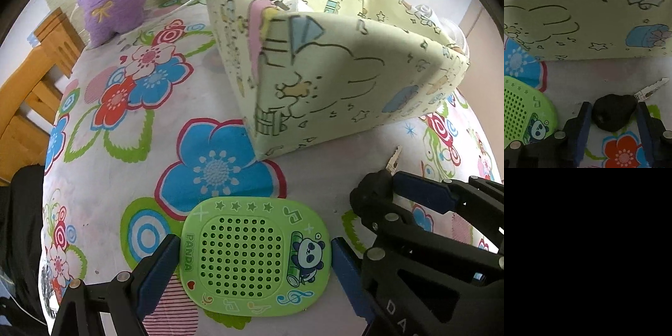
Relative to the fabric bin at (x=615, y=11), how far back does the key at (x=615, y=115) sit, in millimeters? No need to be exact. Just the number. -> 56
please estimate depth for the spot at pixel (x=573, y=76)
Report lengths in millimeters. No need to be exact. Just the number. -> 130
Please compute the straight-line distance between the key at (x=615, y=115) and the fabric bin at (x=615, y=11). Report lengths in millimeters. No need to be exact. Just the number. -> 79
Is the distance from the camera to the spot at pixel (x=664, y=157) greater than the distance to the spot at pixel (x=639, y=54)? (Y/N) -> N
is the spot at pixel (x=588, y=152) further away than 71 mm from cam
(Y/N) -> Y
Which is closest to the camera between the spot at pixel (x=563, y=31) and the spot at pixel (x=593, y=96)? -> spot at pixel (x=563, y=31)
